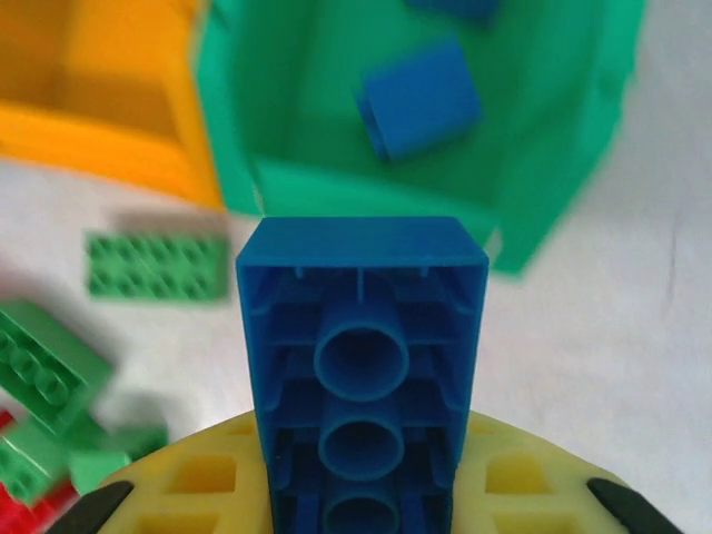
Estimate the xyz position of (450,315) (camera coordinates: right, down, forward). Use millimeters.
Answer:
(15, 7, 66)

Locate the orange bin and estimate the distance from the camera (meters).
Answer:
[100, 100], 0.212 meters

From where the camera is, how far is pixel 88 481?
0.636 ft

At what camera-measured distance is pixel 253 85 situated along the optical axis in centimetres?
14.5

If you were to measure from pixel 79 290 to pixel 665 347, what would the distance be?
0.922ft

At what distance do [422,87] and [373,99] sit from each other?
1.8 centimetres

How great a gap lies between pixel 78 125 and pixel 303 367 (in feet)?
0.518

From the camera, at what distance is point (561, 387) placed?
195 millimetres

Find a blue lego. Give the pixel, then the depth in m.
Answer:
(362, 356), 0.068 m

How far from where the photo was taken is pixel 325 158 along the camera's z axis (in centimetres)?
20.0

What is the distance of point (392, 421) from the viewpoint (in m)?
0.064

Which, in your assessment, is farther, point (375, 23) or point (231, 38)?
point (375, 23)

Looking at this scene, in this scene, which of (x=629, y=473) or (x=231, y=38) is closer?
(x=231, y=38)

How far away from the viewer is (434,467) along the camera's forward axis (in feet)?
0.222

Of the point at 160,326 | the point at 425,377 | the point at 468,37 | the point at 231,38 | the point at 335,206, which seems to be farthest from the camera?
the point at 160,326

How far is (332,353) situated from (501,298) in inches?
5.88

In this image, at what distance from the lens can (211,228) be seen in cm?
21.4

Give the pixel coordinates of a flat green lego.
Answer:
[156,267]

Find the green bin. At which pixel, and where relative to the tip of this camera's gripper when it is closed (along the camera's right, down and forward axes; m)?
[289, 134], offset (-0.029, -0.096, 0.104)

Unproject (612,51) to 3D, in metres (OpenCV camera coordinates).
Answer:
(0.070, -0.058, 0.115)

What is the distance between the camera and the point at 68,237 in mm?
224
